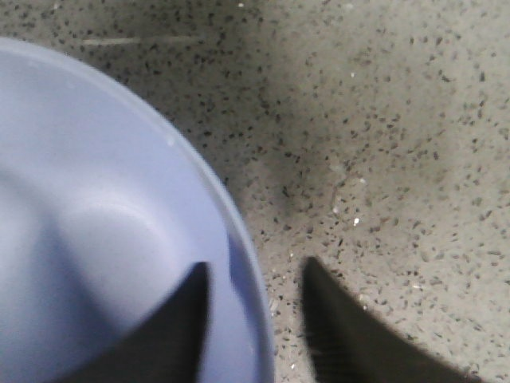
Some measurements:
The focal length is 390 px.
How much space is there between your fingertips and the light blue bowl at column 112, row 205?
Roughly 69 millimetres.
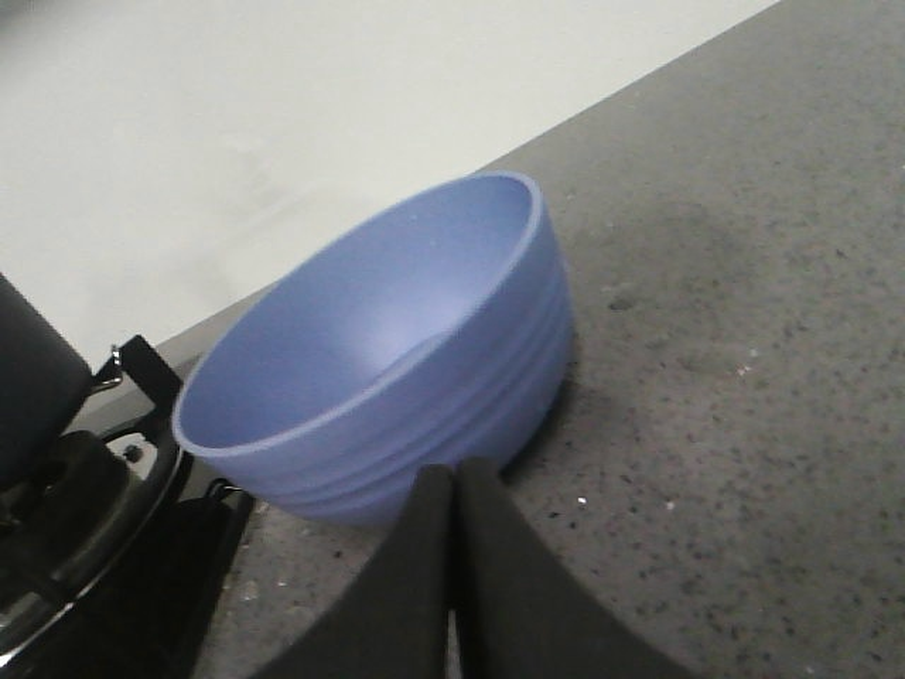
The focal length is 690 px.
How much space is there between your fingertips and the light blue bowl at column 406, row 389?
Roughly 63 millimetres.
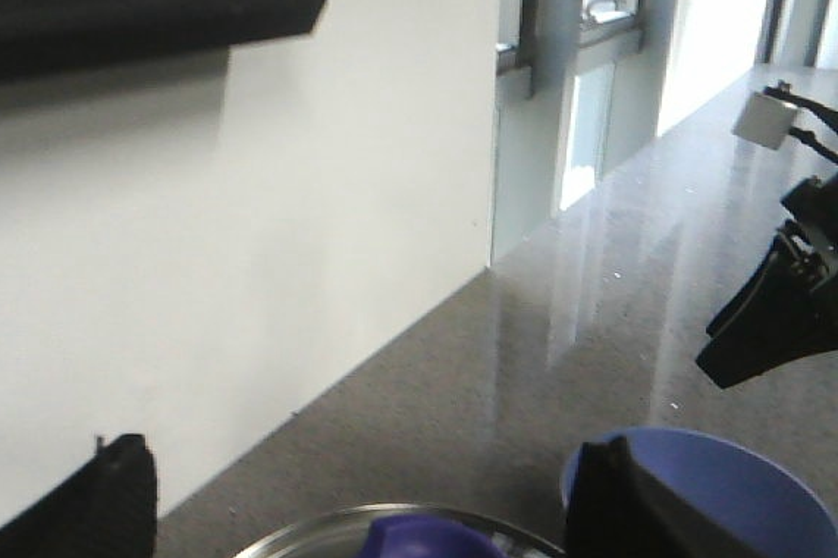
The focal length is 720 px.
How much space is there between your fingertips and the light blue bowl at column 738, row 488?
Roughly 425 millimetres.
